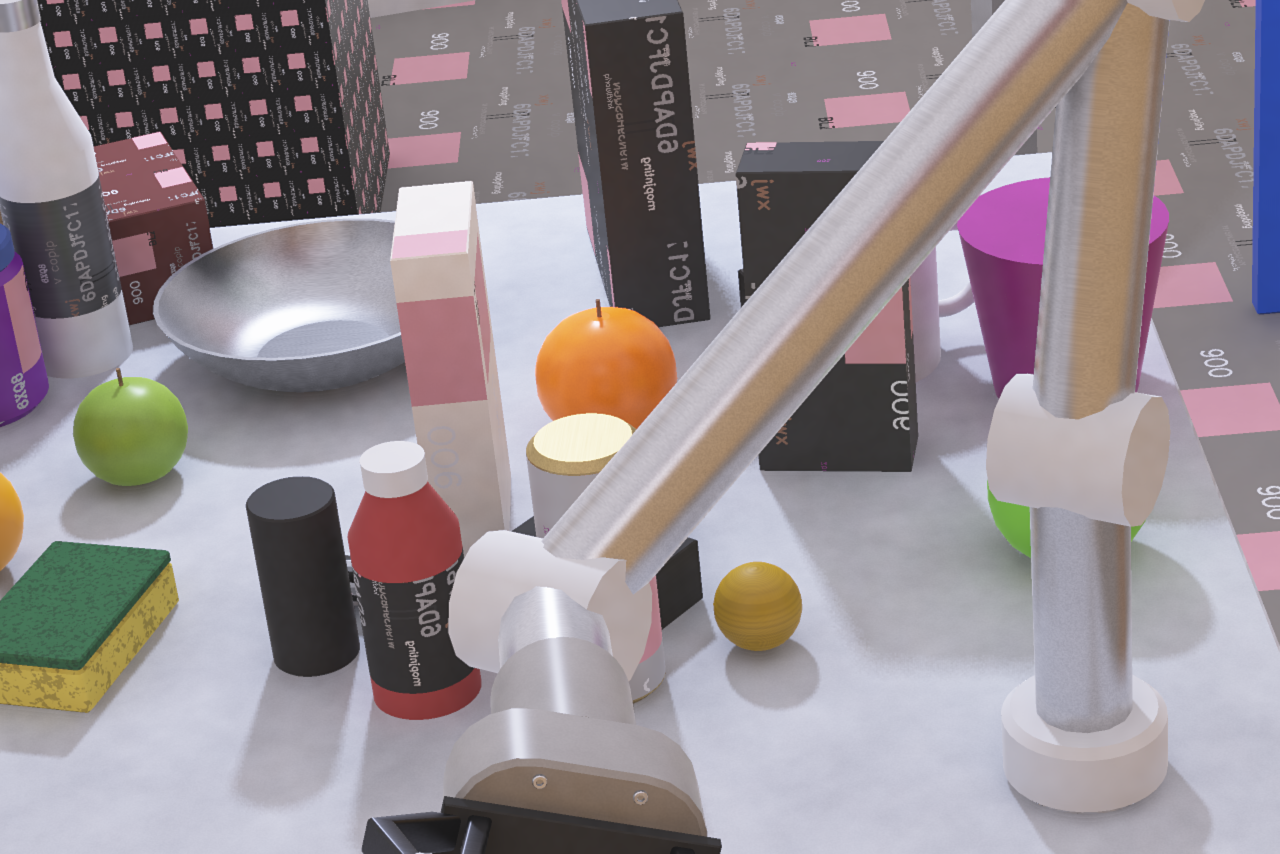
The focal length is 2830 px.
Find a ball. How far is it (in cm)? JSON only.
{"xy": [757, 606], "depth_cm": 133.8}
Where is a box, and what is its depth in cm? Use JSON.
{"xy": [451, 354], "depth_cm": 140.3}
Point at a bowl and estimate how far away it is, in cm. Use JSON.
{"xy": [290, 306], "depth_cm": 173.0}
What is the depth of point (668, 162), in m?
1.63
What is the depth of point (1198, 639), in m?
1.34
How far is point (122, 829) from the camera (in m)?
1.28
